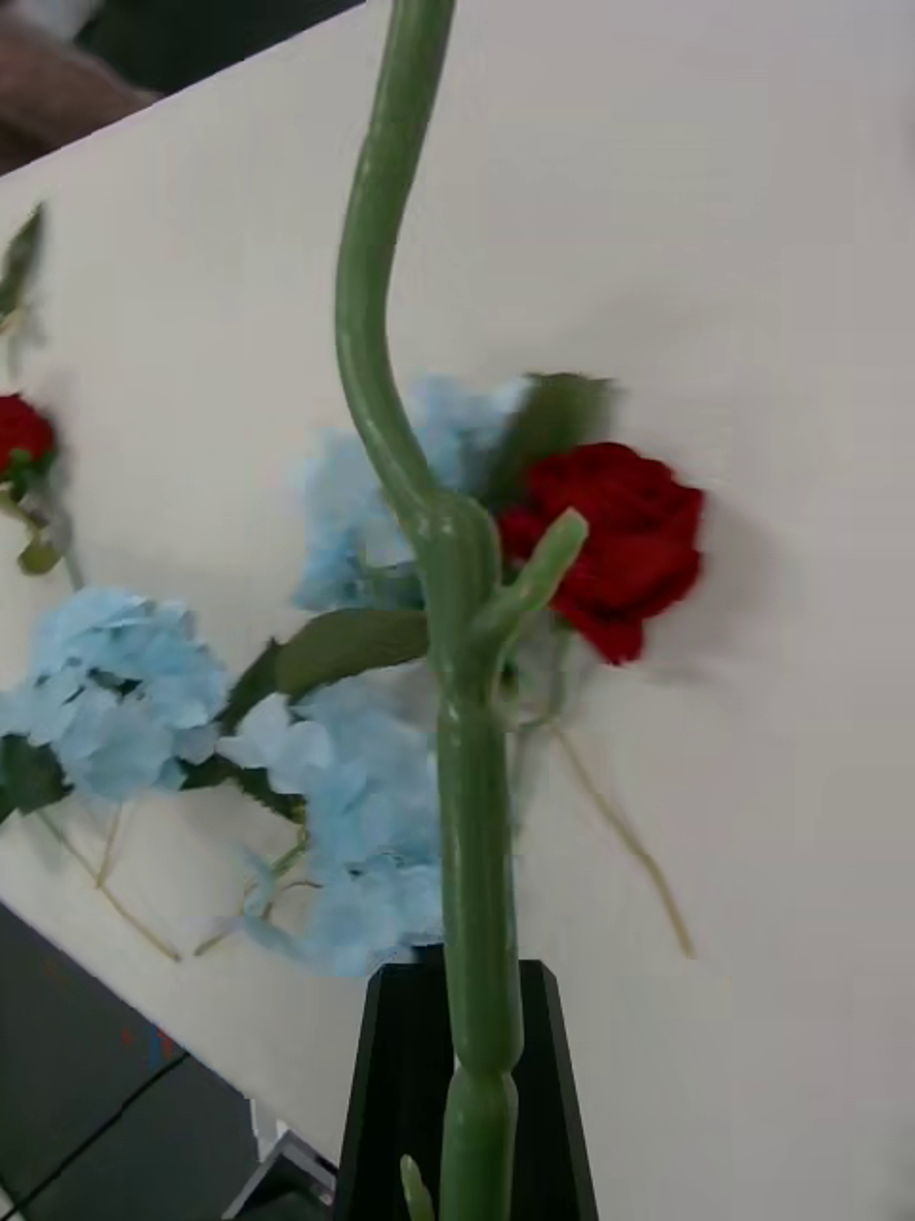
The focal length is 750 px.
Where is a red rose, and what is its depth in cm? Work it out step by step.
Position in the image: (639, 544)
Opposite edges: (527, 479), (682, 597)
Size in the image = sqrt((682 - 527)^2 + (597 - 479)^2) = 195 px
Actual size ≈ 8.1 cm
Distance = focal length * actual size / size in the image = 750 * 8.1 / 195 = 31.2 cm
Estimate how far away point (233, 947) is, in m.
0.543
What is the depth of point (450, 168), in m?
0.404
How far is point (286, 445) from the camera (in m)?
0.489
